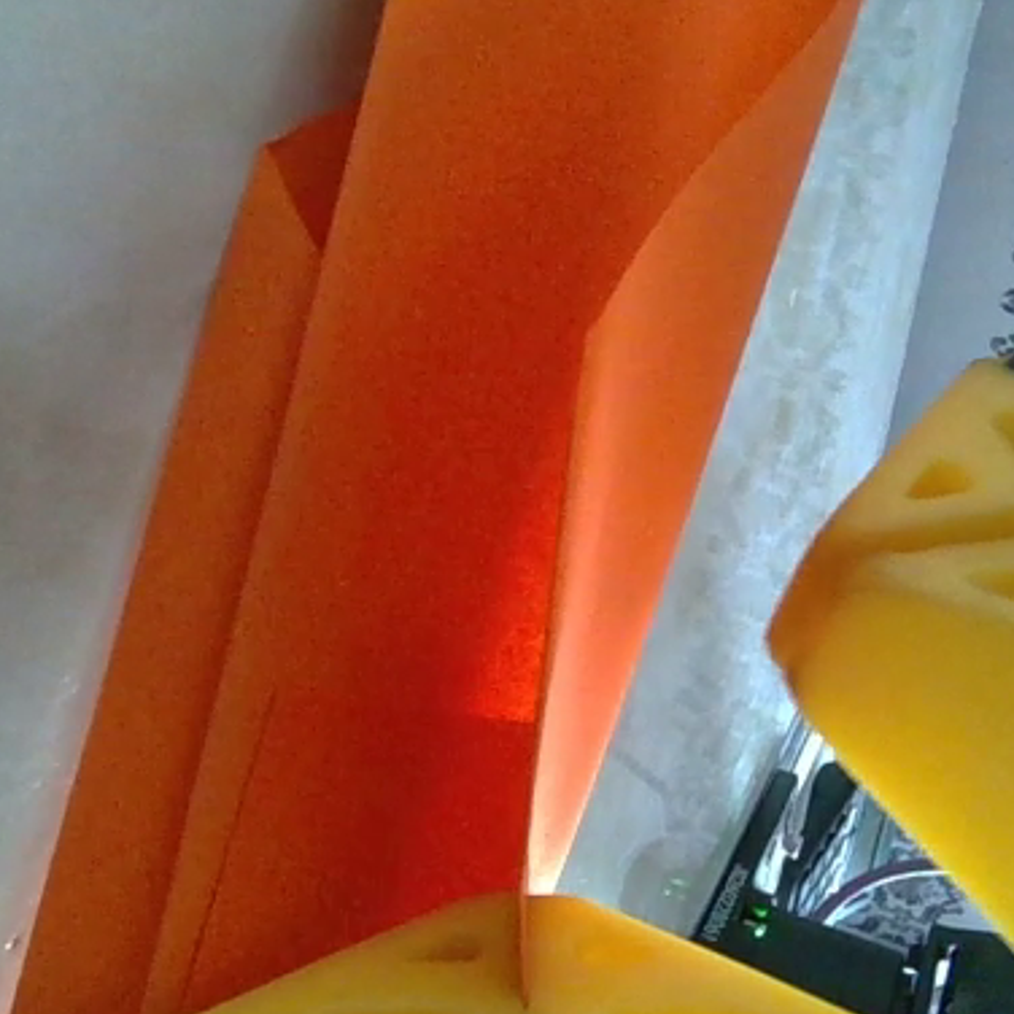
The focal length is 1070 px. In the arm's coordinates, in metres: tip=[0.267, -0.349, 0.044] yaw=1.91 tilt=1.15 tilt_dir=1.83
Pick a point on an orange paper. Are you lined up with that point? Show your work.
Orange paper: at (446, 430)
Going straight down, the gripper lands at: (265, 851)
Offset right in the image ~ 0.016 m
Offset up in the image ~ 0.040 m
Image right, in the arm's axes = (cos(yaw), sin(yaw)) = (cos(1.91), sin(1.91)) = (-0.333, 0.943)
Image up, in the arm's axes = (-sin(yaw), cos(yaw)) = (-0.943, -0.333)
Move = offset right * image right + offset up * image up = 0.016 * (-0.333, 0.943) + 0.040 * (-0.943, -0.333) = (-0.043, 0.002) m
New position = tip + move = (0.267, -0.349) + (-0.043, 0.002) = (0.224, -0.347) m
Distance to move = sqrt((-0.043)**2 + 0.002**2) = 0.043 m
Lined up (within 0.02 m)? 0.043 >= 0.02, so no
